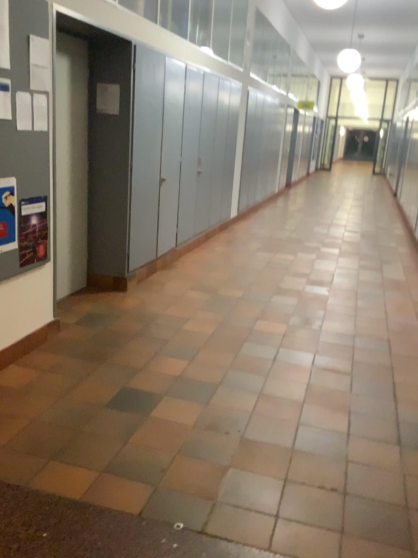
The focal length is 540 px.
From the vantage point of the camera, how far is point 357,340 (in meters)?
4.11

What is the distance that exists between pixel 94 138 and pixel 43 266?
1628 mm

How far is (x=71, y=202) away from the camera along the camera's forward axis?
14.9ft

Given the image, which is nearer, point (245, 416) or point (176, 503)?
point (176, 503)

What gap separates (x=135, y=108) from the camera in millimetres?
4571

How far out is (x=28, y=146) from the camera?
3.14 m

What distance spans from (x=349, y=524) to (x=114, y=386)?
59.4 inches

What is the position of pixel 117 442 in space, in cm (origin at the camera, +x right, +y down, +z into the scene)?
(-44, 77, 258)

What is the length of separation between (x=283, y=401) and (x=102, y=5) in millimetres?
2974

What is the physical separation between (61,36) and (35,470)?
319 cm

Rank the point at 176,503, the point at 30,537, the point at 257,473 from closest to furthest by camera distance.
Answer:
the point at 30,537 < the point at 176,503 < the point at 257,473

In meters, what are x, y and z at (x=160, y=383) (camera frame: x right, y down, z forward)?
(-0.29, 0.62, 3.20)

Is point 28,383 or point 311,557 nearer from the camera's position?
point 311,557

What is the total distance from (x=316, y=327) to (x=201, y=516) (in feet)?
7.90

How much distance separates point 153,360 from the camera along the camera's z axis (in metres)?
3.51

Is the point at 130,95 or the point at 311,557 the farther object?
the point at 130,95

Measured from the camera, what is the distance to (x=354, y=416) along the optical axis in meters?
2.99

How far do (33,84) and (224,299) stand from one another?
8.01 ft

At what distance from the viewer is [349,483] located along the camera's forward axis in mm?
2407

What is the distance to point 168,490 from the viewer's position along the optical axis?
226cm

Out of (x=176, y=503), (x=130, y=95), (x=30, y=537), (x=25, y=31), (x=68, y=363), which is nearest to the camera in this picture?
(x=30, y=537)

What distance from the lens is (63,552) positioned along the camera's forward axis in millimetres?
1912

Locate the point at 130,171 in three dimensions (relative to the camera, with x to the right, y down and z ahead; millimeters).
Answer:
(-690, -937, 4685)
